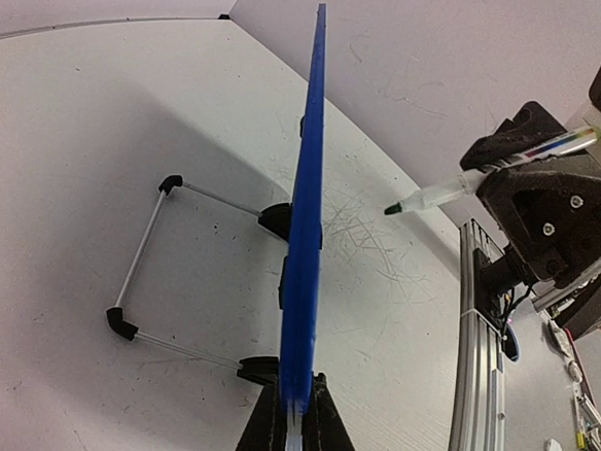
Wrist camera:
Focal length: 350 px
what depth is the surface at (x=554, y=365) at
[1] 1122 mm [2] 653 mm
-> 2
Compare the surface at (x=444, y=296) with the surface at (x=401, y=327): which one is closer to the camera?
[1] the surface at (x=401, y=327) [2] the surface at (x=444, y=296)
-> 1
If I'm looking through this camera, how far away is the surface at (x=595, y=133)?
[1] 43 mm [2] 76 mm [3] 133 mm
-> 3
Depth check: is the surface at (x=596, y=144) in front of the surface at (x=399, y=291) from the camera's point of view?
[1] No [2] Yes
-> 2
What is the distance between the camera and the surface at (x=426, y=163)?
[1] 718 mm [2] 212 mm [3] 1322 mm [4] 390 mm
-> 1
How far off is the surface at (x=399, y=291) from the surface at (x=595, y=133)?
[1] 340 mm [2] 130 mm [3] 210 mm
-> 1
